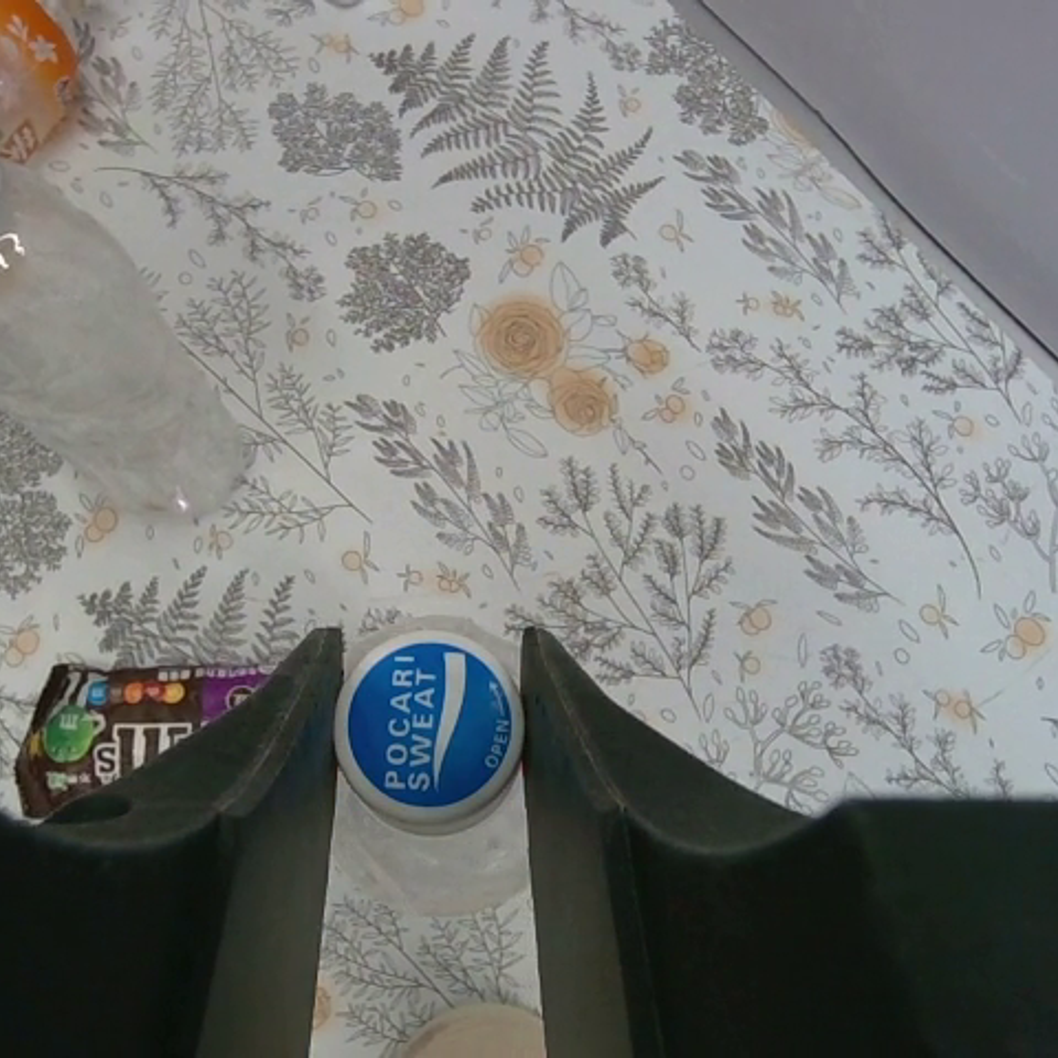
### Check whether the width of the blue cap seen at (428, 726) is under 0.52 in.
No

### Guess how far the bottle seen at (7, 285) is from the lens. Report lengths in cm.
20.7 cm

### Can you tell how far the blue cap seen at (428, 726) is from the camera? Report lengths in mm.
121 mm

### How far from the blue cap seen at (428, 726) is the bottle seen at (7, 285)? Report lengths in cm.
16.0 cm

